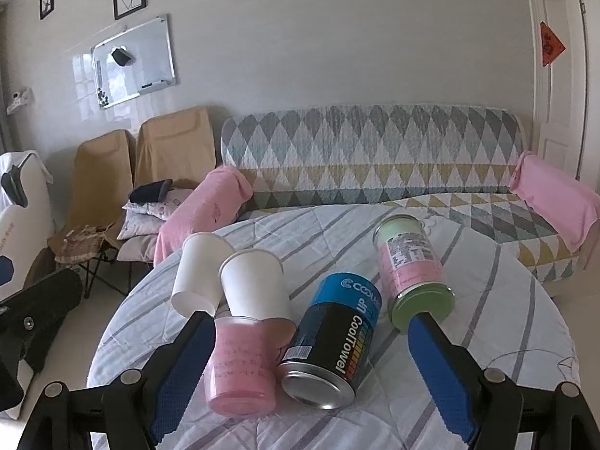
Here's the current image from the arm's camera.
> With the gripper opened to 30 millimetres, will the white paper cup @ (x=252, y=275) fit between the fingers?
no
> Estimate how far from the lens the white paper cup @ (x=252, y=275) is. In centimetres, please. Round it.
approximately 29 centimetres
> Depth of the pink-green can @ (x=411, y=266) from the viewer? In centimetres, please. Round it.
approximately 27 centimetres
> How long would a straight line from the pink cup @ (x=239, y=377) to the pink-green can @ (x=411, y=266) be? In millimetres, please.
approximately 178 millimetres
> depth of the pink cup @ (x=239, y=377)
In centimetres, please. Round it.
approximately 19 centimetres
